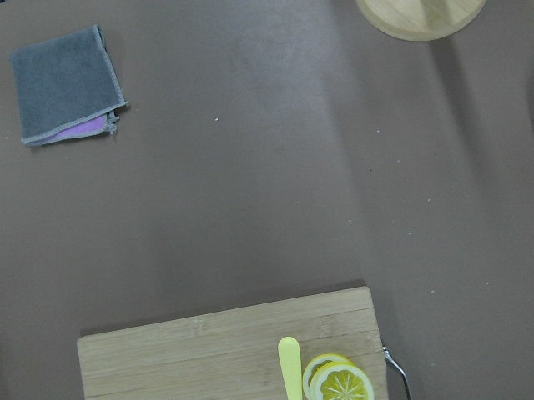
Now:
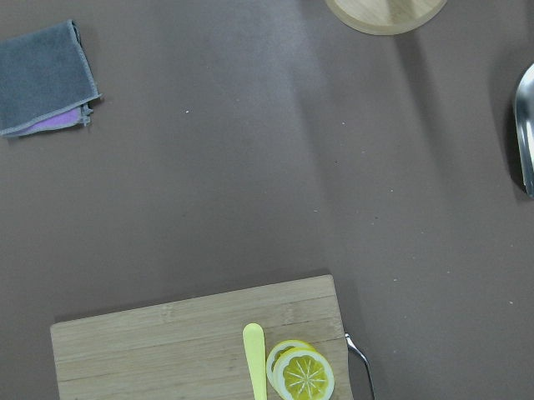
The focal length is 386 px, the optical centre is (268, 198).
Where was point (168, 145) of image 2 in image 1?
[197, 153]
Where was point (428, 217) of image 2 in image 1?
[466, 227]
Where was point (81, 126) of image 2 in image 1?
[107, 134]
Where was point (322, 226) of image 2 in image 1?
[357, 236]
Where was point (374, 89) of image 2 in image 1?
[409, 96]
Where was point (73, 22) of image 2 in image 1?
[98, 28]
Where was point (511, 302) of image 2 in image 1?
out of view
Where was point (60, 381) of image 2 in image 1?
[87, 396]
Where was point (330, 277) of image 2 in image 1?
[367, 288]
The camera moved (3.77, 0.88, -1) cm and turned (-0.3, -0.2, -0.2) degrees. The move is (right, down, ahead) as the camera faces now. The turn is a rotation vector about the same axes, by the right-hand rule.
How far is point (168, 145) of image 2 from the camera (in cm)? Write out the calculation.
In image 1: (197, 153)
Lens distortion: small
Without the rotation = (197, 153) rotated by (0.3, 0.2, 0.2) degrees = (199, 151)
Parallax in x = 199 - 168 = 31 px
Pixels from centre = 199 - 268 = -69 px
Depth = (focal length * move right - pixels from centre * move ahead) / parallax = (386 * 3.77 - (-69) * (-1)) / 31 = (1455.22 - 69) / 31 = 1386.22 / 31 = 44.7 cm
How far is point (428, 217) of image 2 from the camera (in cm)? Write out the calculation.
In image 1: (466, 227)
Lens distortion: small
Without the rotation = (466, 227) rotated by (0.3, 0.2, 0.2) degrees = (468, 226)
Parallax in x = 468 - 428 = 40 px
Pixels from centre = 468 - 268 = 200 px
Depth = (focal length * move right - pixels from centre * move ahead) / parallax = (386 * 3.77 - 200 * (-1)) / 40 = (1455.22 - (-200)) / 40 = 1655.22 / 40 = 41.4 cm
